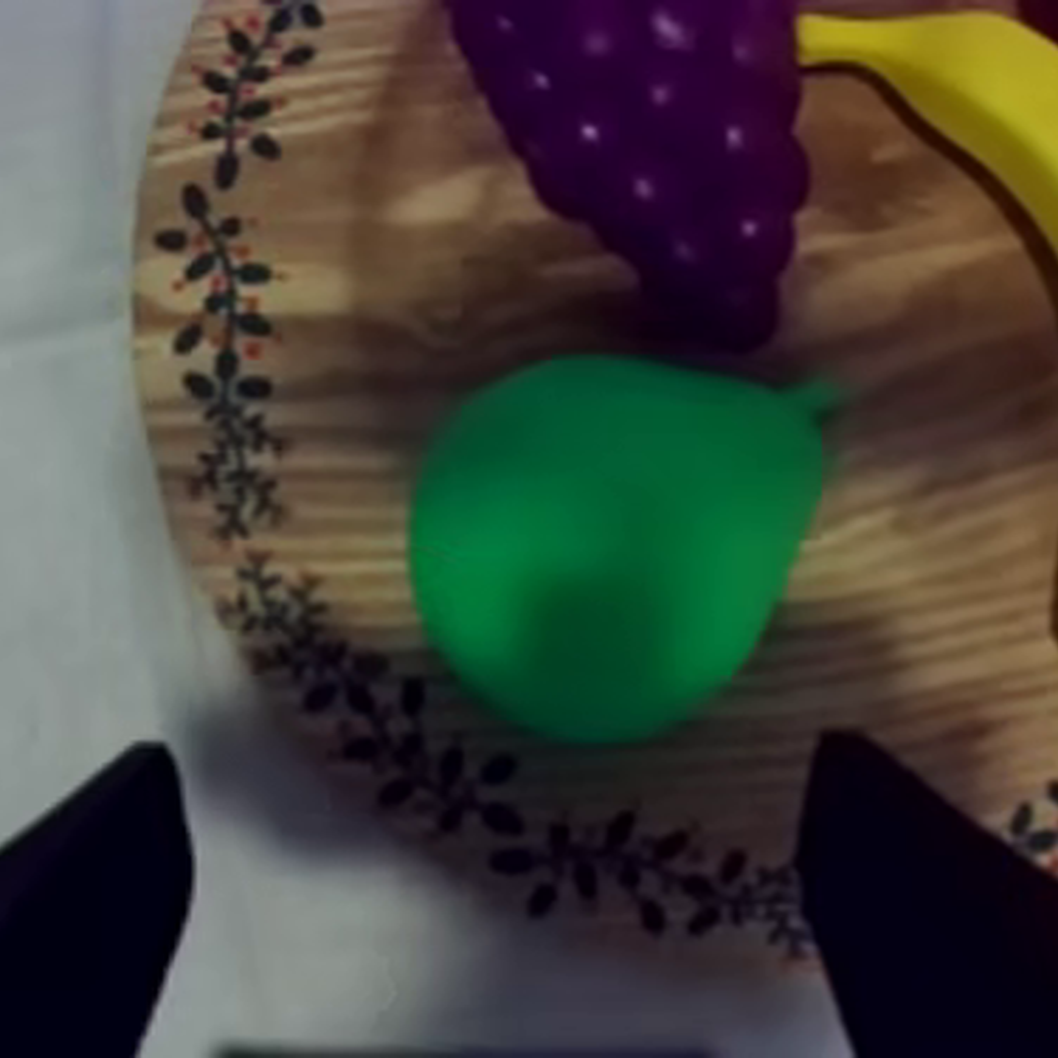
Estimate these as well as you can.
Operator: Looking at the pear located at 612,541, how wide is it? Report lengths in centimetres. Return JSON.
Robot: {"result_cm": 6.3}
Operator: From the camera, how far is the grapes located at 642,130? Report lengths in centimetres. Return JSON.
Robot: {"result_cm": 18.2}
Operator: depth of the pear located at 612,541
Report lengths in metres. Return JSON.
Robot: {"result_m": 0.166}
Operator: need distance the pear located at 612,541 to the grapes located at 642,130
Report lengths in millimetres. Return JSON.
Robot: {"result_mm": 74}
